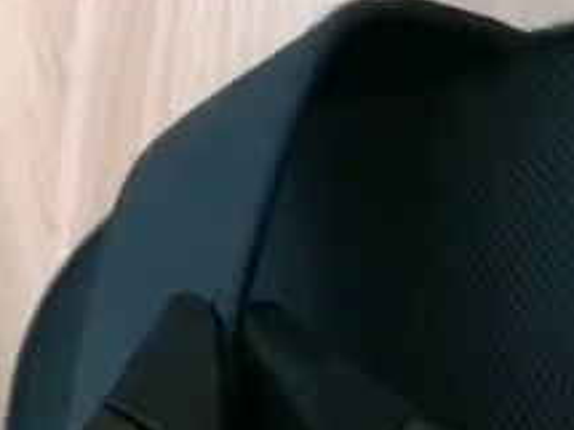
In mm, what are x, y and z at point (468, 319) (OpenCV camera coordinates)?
(31, 18, 161)

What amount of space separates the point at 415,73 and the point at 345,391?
0.329 feet

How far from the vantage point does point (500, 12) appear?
195mm

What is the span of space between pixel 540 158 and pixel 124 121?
113mm

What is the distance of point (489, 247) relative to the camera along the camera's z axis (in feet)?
0.536

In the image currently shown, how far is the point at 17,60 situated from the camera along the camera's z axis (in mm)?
319

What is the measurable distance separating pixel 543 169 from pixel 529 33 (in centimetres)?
2.8

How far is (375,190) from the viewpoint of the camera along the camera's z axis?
16.2 cm

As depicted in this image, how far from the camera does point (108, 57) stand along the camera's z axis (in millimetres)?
241

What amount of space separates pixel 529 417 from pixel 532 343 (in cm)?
1.3

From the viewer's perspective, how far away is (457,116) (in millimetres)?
169

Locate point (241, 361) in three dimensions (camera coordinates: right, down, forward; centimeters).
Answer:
(-0.5, 1.5, 9.1)

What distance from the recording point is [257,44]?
0.724 feet

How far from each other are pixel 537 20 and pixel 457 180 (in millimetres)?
47

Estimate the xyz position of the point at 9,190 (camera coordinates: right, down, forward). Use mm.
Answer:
(-102, -9, 305)

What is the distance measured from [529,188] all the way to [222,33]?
0.315 feet

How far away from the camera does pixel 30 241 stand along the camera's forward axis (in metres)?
0.294

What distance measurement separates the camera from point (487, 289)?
162 mm
